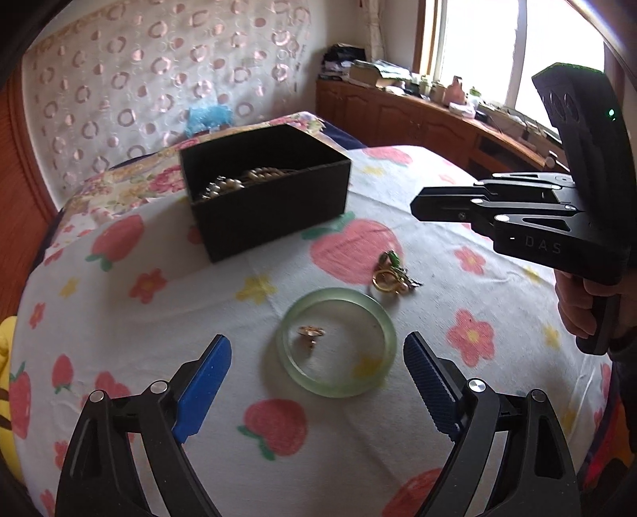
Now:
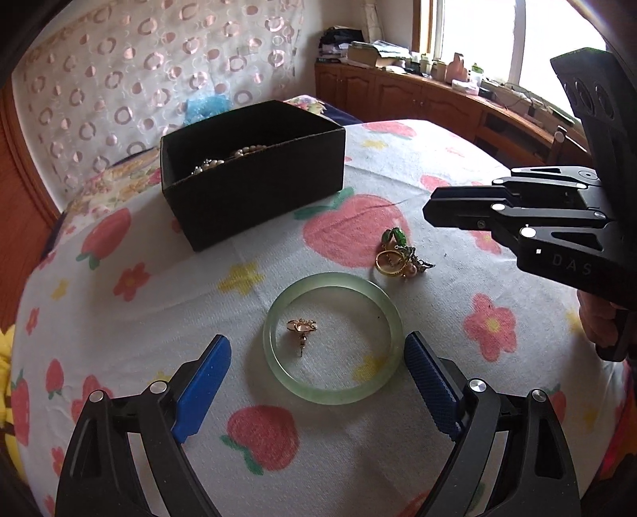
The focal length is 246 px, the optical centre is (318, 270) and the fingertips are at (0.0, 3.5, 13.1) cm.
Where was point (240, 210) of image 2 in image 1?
[255, 229]
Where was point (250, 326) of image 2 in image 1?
[264, 331]
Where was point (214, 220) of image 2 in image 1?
[232, 236]
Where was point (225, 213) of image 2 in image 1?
[242, 230]
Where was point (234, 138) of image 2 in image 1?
[247, 158]
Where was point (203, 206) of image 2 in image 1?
[224, 223]
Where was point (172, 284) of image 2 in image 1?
[190, 290]
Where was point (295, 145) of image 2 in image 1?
[307, 174]
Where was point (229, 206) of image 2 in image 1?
[247, 224]
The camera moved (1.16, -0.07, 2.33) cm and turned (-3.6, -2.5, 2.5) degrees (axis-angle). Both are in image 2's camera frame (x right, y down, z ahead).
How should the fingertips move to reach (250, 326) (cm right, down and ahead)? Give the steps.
Same point in image 1: (264, 331)
Lens distortion: small
With the camera's turn undone = (264, 331) rotated by (3.6, 2.5, -2.5) degrees = (278, 316)
Shift in x = 278 - 250 = 28 px
Pixels from centre = 278 - 318 = -40 px
Depth = (focal length * move right - pixels from centre * move ahead) / shift = (246 * 1.16 - (-40) * 2.33) / 28 = (285.36 - (-93.2)) / 28 = 378.56 / 28 = 13.5 cm
Right of the camera ≈ -3.9 cm
Down from the camera ≈ 3.2 cm
Offset = (right, down, depth) - fingertips = (-3.9, 3.2, 13.5) - (0.0, 3.5, 13.1) = (-3.9, -0.3, 0.4) cm
Between the fingers? maybe
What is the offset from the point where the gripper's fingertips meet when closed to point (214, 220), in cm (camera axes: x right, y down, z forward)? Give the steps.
Same point in image 1: (232, 236)
Lens distortion: too large to triangulate
Estimated depth ≈ 14.9 cm
Right of the camera ≈ -6.8 cm
Down from the camera ≈ -3.3 cm
Offset = (right, down, depth) - fingertips = (-6.8, -3.3, 14.9) - (0.0, 3.5, 13.1) = (-6.8, -6.8, 1.8) cm
Between the fingers? no
